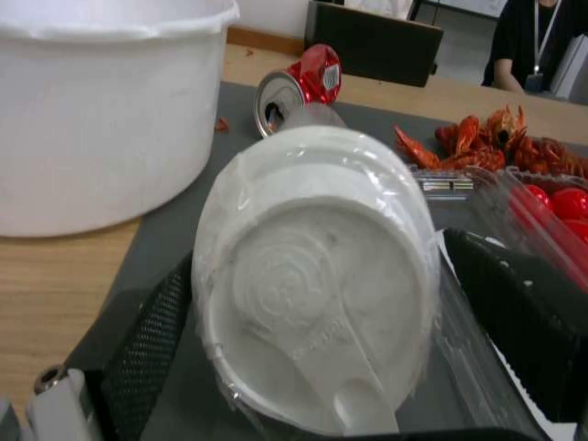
Q: how far apart the spot at (x=344, y=49) and the spot at (x=246, y=17)
(1) 0.101 m (2) 0.358 m (3) 0.190 m
A: (3)
Q: Estimate how far from the lens the spot at (x=89, y=311) is.
(1) 0.170 m (2) 0.111 m
A: (1)
Q: Looking at this photo, what's the depth of the spot at (x=246, y=17)?
(1) 0.270 m (2) 0.545 m
A: (2)
Q: In this picture, how far from the camera is the spot at (x=344, y=49)?
(1) 0.980 m (2) 0.254 m (3) 0.499 m (4) 1.923 m
A: (3)
Q: Can you measure the spot at (x=89, y=311) to the spot at (x=117, y=211)?
(1) 0.104 m (2) 0.049 m
A: (2)
Q: In three-dimensional space, how far apart are the spot at (x=87, y=214) and the spot at (x=158, y=226)?
(1) 0.028 m (2) 0.016 m (3) 0.047 m
A: (3)
